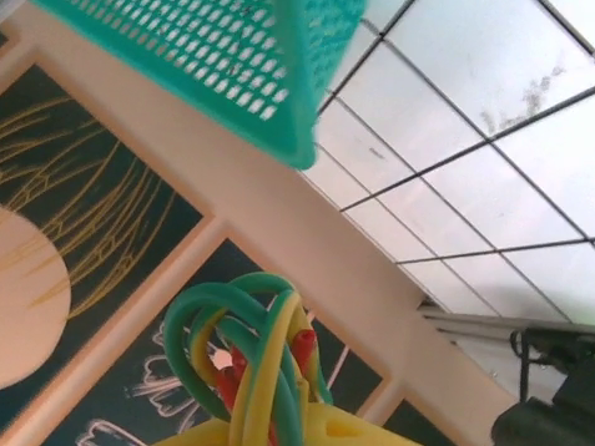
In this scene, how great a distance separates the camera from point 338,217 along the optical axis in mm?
721

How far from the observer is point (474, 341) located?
663mm

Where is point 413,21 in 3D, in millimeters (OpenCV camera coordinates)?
(69, -120, 306)

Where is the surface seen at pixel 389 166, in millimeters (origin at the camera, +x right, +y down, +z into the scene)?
(84, -51, 462)

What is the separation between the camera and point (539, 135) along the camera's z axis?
310mm

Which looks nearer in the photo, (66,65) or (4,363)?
(4,363)

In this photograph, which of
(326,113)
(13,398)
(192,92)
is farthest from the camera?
(13,398)

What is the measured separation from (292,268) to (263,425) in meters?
0.631

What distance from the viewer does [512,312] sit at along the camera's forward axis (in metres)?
0.528

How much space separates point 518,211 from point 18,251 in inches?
22.90

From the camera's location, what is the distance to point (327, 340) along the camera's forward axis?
700mm

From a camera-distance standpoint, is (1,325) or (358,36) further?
(1,325)

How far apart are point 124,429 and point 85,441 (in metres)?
0.051

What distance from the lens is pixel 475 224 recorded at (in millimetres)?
441

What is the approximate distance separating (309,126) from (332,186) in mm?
332

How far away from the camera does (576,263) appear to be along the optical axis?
0.384 meters

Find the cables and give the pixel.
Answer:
[265, 359]

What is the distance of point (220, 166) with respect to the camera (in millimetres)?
691
